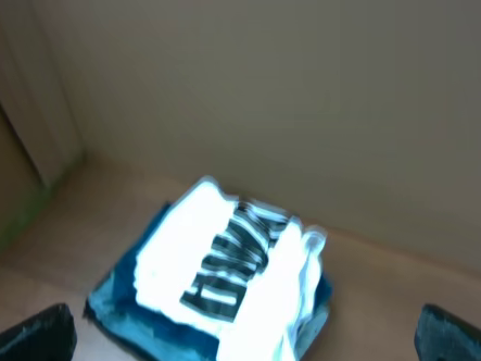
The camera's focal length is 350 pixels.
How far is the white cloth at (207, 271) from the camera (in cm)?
45.4
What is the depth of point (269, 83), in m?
0.47
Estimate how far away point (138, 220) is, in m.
0.64
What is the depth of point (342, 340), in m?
0.53
